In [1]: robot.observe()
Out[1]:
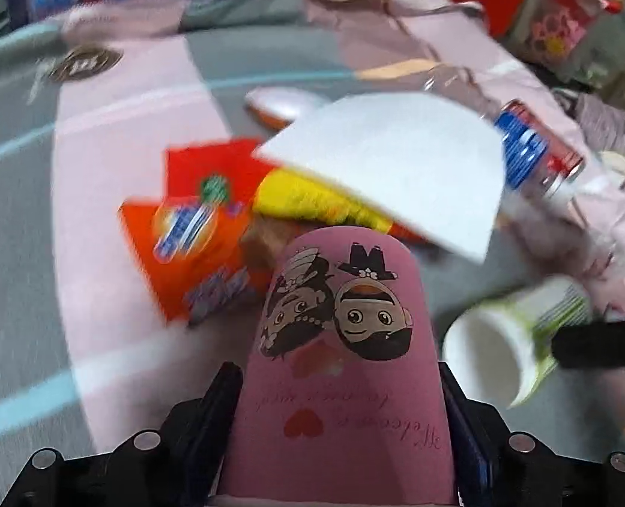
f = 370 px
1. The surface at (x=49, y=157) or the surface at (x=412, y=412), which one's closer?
The surface at (x=412, y=412).
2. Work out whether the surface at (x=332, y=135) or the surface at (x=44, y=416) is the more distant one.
The surface at (x=332, y=135).
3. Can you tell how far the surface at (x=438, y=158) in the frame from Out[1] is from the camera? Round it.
20 cm.
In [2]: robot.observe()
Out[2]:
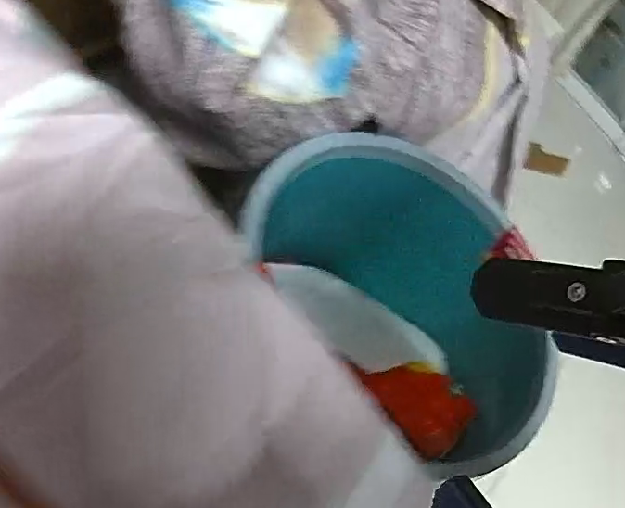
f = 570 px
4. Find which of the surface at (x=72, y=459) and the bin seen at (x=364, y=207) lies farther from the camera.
The bin seen at (x=364, y=207).
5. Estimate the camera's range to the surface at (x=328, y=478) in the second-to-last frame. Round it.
6 cm.
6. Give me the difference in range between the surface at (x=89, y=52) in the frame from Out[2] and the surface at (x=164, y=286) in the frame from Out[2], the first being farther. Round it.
53 cm.
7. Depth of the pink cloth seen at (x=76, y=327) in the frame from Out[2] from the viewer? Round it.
18 cm.
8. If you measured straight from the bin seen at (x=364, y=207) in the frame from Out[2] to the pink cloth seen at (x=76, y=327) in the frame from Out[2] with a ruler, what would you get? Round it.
29 cm.
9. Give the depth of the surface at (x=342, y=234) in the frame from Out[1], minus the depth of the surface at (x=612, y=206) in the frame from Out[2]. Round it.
-126 cm.
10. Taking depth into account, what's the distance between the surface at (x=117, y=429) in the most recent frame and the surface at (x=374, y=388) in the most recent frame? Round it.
22 cm.
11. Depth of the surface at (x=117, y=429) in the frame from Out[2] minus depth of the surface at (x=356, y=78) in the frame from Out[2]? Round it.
-19 cm.
